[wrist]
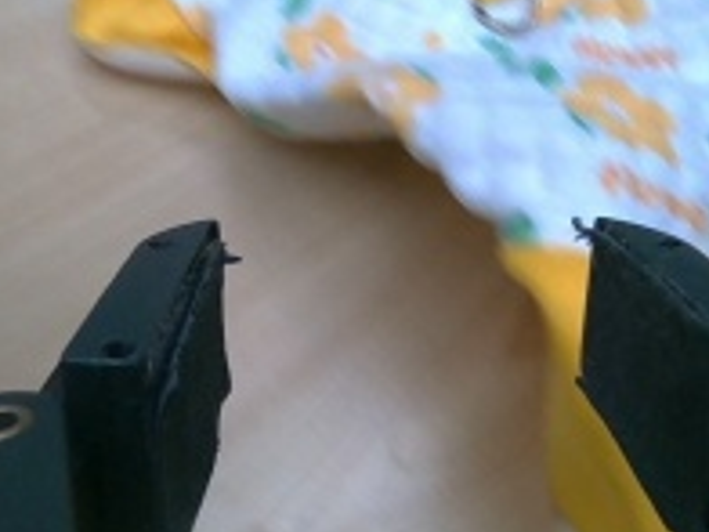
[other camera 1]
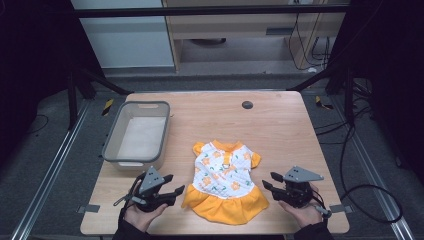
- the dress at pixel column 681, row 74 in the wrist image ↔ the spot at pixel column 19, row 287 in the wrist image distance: 7.4 inches
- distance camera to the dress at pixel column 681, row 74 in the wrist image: 8.5 inches
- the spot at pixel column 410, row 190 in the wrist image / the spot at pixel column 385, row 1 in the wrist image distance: 2.4 inches
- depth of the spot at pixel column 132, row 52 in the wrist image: 9.7 inches
